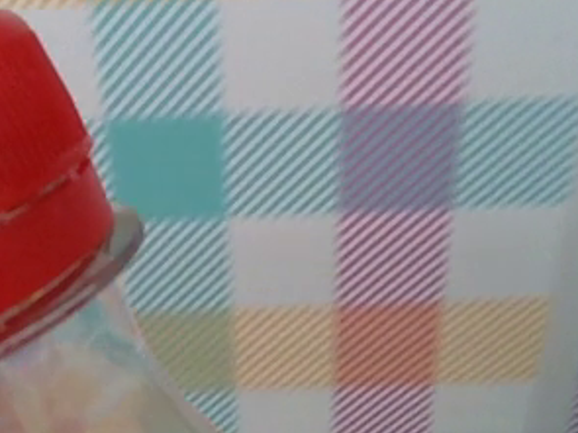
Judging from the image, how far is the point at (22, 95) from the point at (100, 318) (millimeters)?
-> 26 mm
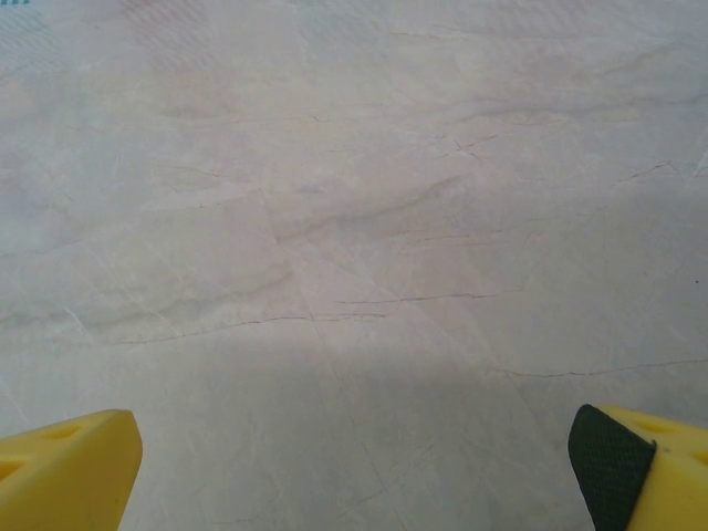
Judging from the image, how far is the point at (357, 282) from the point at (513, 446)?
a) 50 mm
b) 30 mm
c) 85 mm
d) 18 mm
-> c
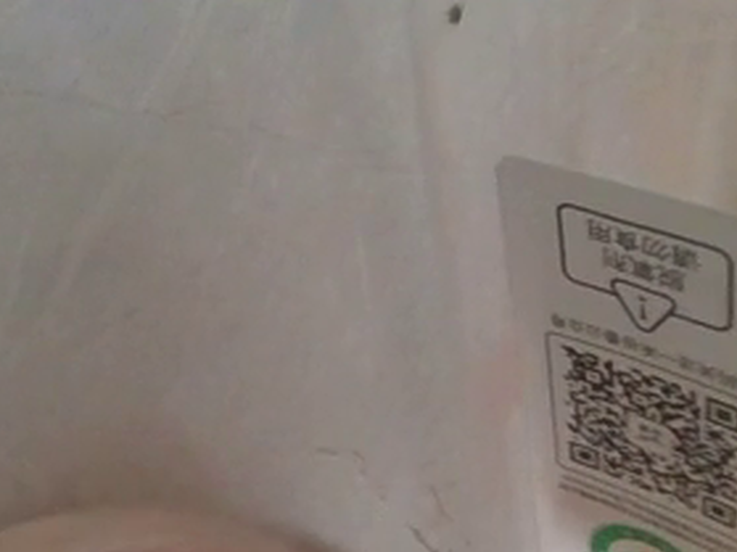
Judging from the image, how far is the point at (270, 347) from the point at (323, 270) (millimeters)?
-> 9 mm
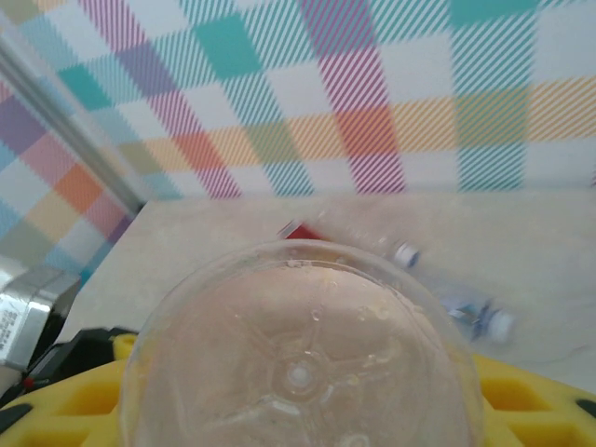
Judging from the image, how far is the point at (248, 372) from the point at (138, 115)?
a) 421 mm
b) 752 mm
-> b
